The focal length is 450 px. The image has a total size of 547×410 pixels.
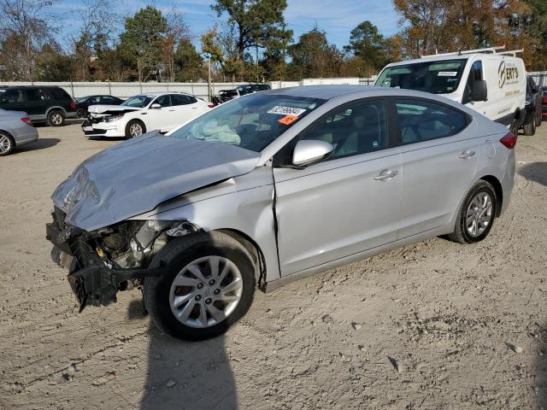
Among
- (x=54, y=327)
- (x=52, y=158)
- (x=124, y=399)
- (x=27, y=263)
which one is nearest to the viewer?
(x=124, y=399)

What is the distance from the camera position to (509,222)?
5.48 m

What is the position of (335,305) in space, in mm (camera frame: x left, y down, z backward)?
(-485, 787, -3537)

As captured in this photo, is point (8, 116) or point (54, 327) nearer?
point (54, 327)

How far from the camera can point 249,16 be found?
45094 millimetres

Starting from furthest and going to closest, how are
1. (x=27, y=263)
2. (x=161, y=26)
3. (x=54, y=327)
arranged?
(x=161, y=26) > (x=27, y=263) > (x=54, y=327)

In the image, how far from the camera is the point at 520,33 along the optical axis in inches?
1524

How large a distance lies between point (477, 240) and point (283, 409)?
312cm

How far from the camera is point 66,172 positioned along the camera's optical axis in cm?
891

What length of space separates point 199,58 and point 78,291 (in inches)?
1767

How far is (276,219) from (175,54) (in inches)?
1728

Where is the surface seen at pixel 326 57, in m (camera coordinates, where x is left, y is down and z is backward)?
(-5.74, -16.10, -49.31)

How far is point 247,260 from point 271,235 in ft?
0.80

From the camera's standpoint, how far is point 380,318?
11.0 feet

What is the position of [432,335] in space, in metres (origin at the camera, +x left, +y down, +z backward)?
(-1.10, 0.90, -3.12)

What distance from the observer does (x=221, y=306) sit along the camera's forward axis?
3.10 m

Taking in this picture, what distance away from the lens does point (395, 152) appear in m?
3.76

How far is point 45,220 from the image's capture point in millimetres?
5730

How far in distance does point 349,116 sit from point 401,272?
1508 millimetres

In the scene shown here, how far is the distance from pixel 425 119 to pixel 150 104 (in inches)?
475

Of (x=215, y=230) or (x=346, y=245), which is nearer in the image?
(x=215, y=230)

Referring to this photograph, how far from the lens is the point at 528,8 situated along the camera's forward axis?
35.6 meters

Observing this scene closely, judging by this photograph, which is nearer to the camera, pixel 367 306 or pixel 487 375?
pixel 487 375
